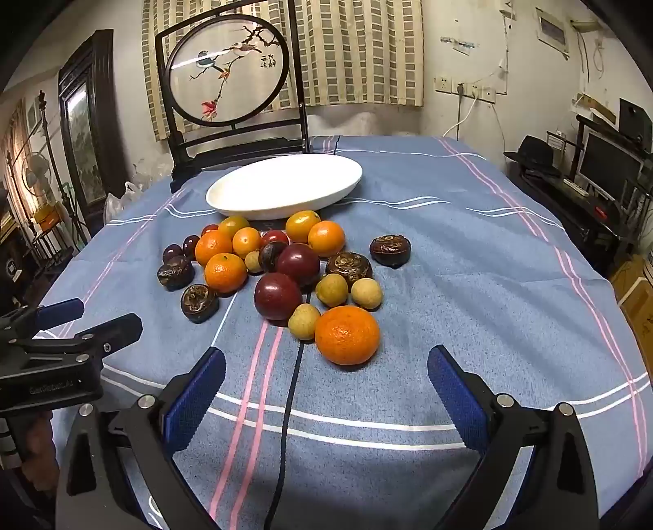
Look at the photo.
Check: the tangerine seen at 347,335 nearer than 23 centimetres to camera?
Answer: Yes.
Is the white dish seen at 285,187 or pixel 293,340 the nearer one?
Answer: Pixel 293,340.
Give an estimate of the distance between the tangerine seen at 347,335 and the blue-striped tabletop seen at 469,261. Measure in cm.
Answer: 16.9 centimetres.
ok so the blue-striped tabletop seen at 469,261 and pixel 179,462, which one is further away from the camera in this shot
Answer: The blue-striped tabletop seen at 469,261.
